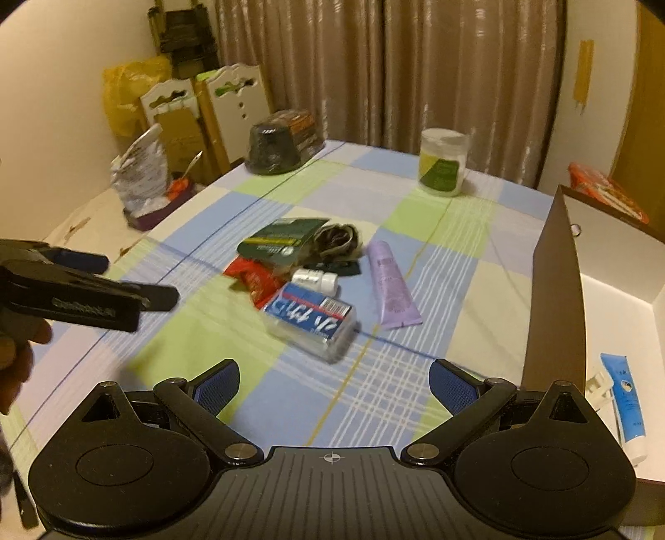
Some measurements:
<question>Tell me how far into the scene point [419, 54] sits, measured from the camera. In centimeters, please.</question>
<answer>108.8 cm</answer>
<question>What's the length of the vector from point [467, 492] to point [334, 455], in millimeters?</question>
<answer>28 mm</answer>
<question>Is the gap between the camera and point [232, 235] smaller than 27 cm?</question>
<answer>no</answer>
